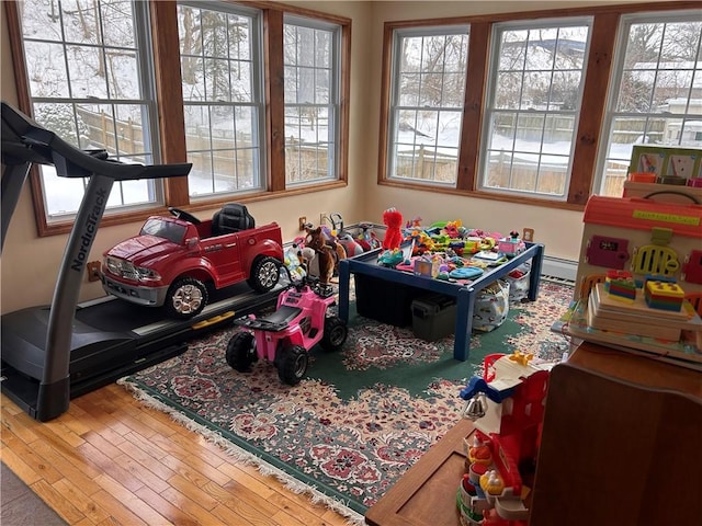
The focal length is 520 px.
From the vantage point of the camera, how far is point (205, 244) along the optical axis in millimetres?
3355

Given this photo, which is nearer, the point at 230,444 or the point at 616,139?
the point at 230,444

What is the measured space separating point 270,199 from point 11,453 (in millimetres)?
3014

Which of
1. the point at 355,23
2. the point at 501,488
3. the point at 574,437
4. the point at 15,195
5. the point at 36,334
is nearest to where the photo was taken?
the point at 574,437

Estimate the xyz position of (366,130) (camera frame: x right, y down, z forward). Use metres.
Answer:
(0.18, -1.47, 5.79)

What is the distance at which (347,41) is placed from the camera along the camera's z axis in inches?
206

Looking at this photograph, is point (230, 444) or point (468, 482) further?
point (230, 444)

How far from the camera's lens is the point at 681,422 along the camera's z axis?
32.1 inches

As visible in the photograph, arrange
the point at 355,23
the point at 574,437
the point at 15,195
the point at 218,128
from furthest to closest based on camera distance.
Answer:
the point at 355,23
the point at 218,128
the point at 15,195
the point at 574,437

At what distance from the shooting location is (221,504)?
1.98 metres

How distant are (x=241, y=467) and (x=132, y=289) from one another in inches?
56.8

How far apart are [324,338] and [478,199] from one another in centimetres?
272

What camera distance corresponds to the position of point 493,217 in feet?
16.7

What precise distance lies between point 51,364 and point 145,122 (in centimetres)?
203

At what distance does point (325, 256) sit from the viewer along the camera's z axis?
165 inches

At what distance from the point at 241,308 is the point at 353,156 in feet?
9.15

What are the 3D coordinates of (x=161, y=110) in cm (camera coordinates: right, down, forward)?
(-138, -111, 378)

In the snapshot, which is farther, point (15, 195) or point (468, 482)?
point (15, 195)

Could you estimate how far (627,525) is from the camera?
2.95 feet

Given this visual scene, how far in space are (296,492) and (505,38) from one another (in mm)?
4346

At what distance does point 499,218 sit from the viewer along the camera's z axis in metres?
5.06

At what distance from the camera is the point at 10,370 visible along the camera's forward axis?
9.13 feet

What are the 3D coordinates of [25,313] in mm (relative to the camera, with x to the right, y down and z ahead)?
(-1903, 298, 3037)
